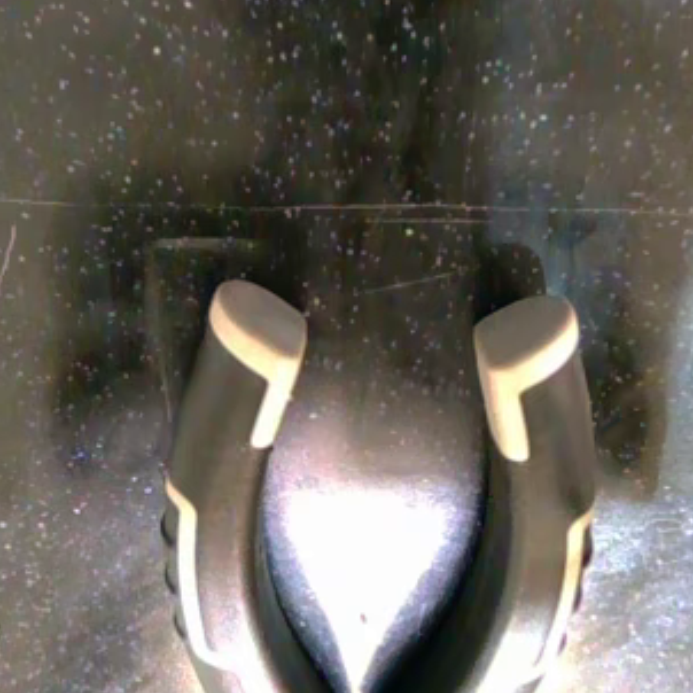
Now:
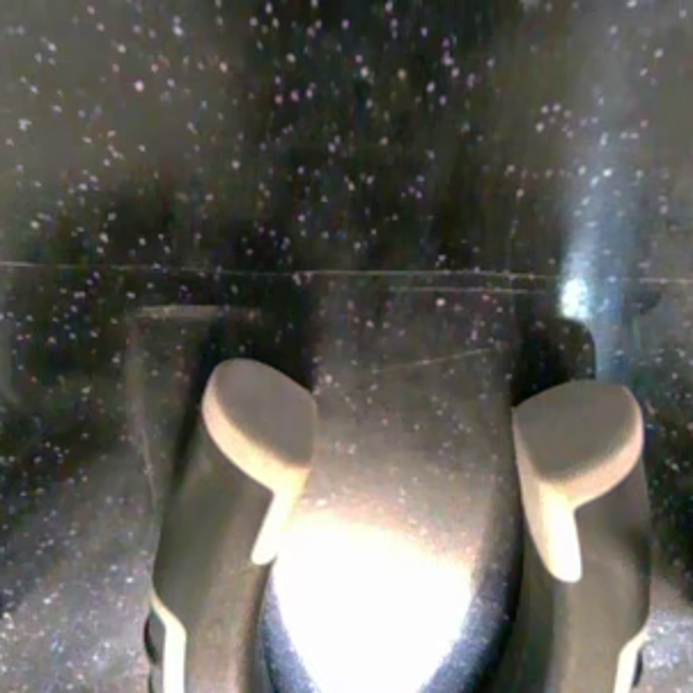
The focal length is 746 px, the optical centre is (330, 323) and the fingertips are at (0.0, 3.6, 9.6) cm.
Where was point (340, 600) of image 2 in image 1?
[332, 508]
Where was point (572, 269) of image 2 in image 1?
[519, 201]
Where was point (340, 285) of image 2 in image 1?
[324, 218]
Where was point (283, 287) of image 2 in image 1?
[276, 221]
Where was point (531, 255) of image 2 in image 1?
[483, 190]
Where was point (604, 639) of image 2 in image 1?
[553, 511]
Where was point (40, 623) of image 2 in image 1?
[70, 532]
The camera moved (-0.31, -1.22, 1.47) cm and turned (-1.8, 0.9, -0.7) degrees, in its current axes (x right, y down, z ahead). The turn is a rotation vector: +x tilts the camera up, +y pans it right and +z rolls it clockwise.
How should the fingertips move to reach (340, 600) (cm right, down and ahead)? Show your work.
In image 1: (332, 508)
Lens distortion: small
With the camera's turn undone = (332, 508) rotated by (1.8, -0.9, 0.7) degrees = (318, 483)
Disparity in y = 483 - 600 = -117 px
Pixels from centre = 483 - 323 = 160 px
Depth = (focal length * move down - pixels from centre * move ahead) / disparity = (746 * (-1.22) - 160 * 1.47) / (-117) = (-910.12 - 235.2) / (-117) = -1145.32 / (-117) = 9.8 cm
Right of the camera = (x - centre x) * depth / focal length = (340 - 330) * 9.8 / 746 = 0.1 cm
Down from the camera = (y - centre y) * depth / focal length = (600 - 323) * 9.8 / 746 = 3.6 cm
From the fingertips = (right, down, depth) - fingertips = (0.1, 3.6, 9.8) - (0.0, 3.6, 9.6) = (0.1, 0.0, 0.2) cm
Between the fingers? yes
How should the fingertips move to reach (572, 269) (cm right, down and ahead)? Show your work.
In image 1: (519, 201)
Lens distortion: small
With the camera's turn undone = (519, 201) rotated by (1.8, -0.9, 0.7) degrees = (509, 180)
Disparity in y = 180 - 269 = -89 px
Pixels from centre = 180 - 323 = -143 px
Depth = (focal length * move down - pixels from centre * move ahead) / disparity = (746 * (-1.22) - (-143) * 1.47) / (-89) = (-910.12 - (-210.21)) / (-89) = -699.91 / (-89) = 7.9 cm
Right of the camera = (x - centre x) * depth / focal length = (572 - 330) * 7.9 / 746 = 2.6 cm
Down from the camera = (y - centre y) * depth / focal length = (269 - 323) * 7.9 / 746 = -0.6 cm
From the fingertips = (right, down, depth) - fingertips = (2.6, -0.6, 7.9) - (0.0, 3.6, 9.6) = (2.6, -4.2, -1.7) cm
Between the fingers? no
